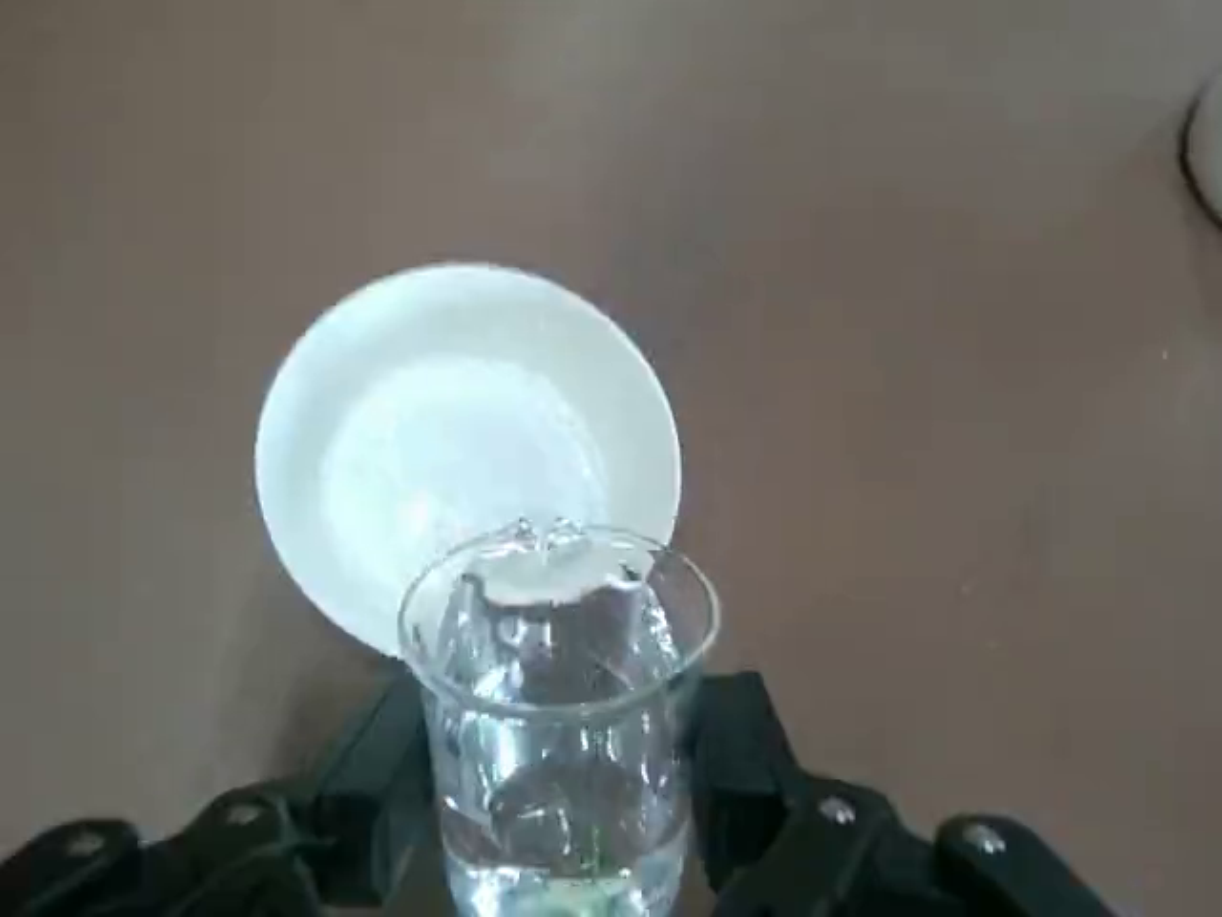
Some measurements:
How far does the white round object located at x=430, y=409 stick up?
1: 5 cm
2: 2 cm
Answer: 1
